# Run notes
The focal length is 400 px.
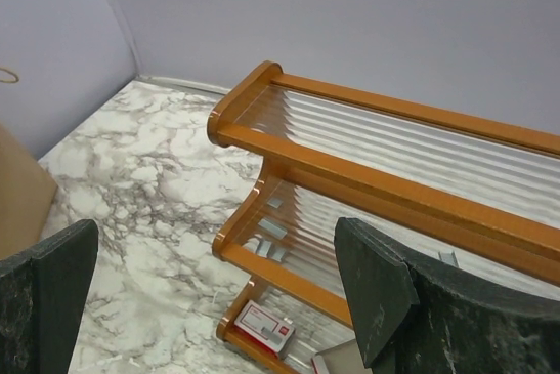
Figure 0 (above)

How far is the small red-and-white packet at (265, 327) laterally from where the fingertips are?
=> right 5 centimeters
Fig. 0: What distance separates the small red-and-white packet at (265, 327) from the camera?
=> about 50 centimeters
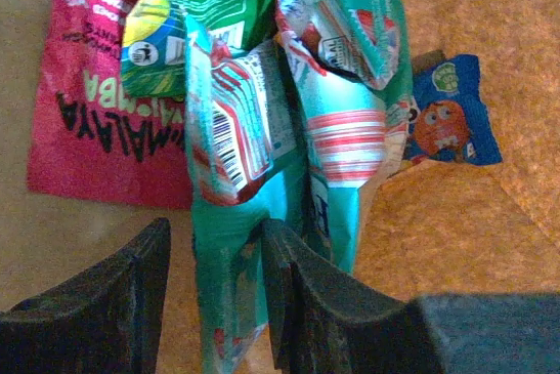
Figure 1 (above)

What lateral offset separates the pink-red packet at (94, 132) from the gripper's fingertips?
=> left 5 centimeters
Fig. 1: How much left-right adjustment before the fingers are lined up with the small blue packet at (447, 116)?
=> right 12 centimeters
